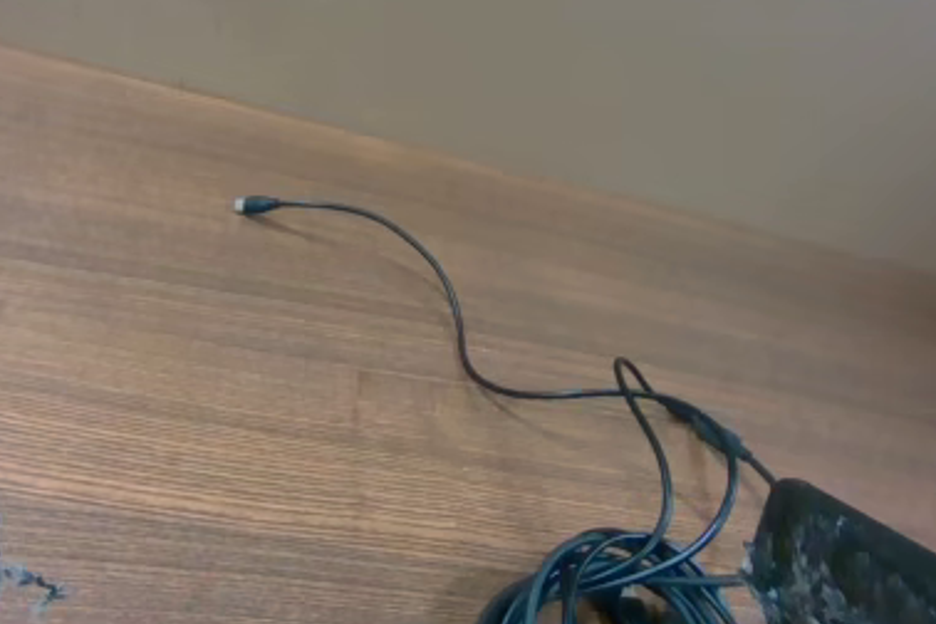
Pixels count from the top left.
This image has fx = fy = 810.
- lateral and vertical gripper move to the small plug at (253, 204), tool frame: Left by 7.9 cm, down by 12.7 cm.
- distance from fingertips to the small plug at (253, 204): 39.6 cm.
